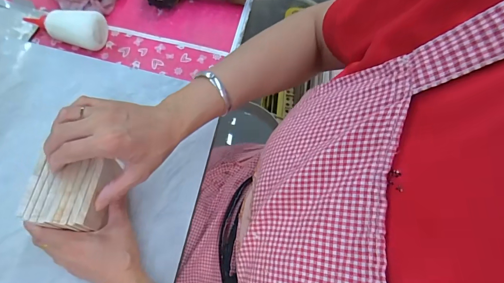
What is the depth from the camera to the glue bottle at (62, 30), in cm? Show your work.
Edges: (23, 18), (107, 39)
Physical size across the view ≈ 15.5 cm
Apparent size = √((107 − 23)² + (39 − 18)²) = 87 px
Focal length ≈ 310 px
Depth = focal length × physical size ÷ apparent size = 310 × 15.5 ÷ 87 = 55.2 cm
